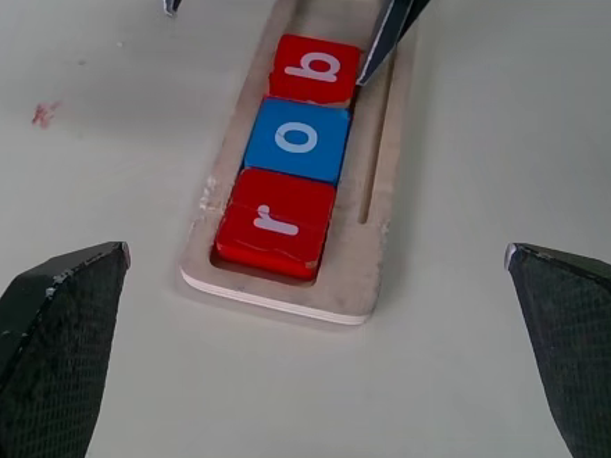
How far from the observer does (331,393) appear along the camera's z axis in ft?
0.495

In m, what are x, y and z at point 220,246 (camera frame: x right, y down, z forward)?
(-0.025, 0.005, 0.159)

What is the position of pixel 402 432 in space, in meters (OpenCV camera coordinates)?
(0.025, 0.054, 0.146)

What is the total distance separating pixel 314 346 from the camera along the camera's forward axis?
6.17 inches

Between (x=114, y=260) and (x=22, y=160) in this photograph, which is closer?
(x=114, y=260)

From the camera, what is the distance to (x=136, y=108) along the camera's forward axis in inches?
7.52

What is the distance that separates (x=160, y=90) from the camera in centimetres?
19.6

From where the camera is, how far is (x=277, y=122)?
7.30 inches

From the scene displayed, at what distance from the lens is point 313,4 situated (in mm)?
226

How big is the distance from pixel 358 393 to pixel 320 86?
10.6 centimetres

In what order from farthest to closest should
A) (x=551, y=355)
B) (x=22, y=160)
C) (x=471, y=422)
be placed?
(x=22, y=160) → (x=471, y=422) → (x=551, y=355)

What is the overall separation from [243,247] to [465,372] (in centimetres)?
7.1

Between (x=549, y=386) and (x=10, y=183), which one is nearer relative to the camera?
(x=549, y=386)

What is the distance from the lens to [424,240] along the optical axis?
0.176m

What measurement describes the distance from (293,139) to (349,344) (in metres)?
0.069

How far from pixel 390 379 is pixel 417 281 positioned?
0.032 meters

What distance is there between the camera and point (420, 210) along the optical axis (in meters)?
0.181

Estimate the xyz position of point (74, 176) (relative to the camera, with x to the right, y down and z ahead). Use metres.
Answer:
(-0.075, -0.017, 0.174)

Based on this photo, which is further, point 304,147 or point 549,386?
point 304,147

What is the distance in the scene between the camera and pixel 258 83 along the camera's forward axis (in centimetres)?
19.6

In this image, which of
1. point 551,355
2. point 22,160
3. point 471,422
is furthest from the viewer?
point 22,160

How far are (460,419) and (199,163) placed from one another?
4.36 inches

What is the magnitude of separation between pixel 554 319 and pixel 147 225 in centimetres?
12.0
